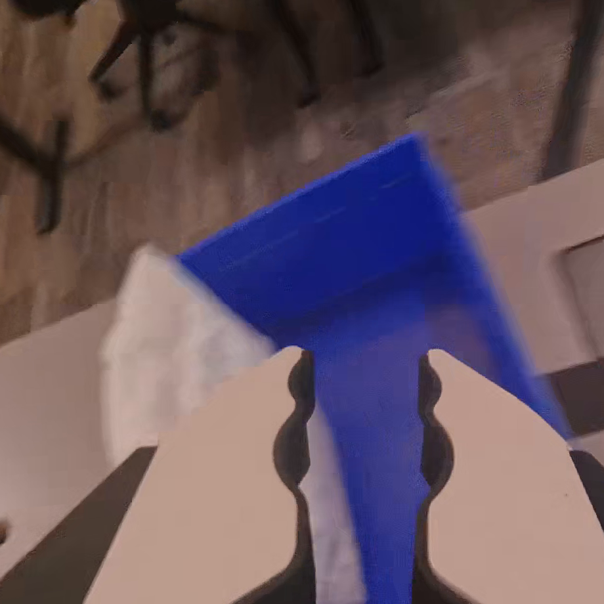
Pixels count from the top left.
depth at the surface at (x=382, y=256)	41cm.
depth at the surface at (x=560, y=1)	147cm.
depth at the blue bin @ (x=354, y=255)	41cm.
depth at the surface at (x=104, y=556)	7cm.
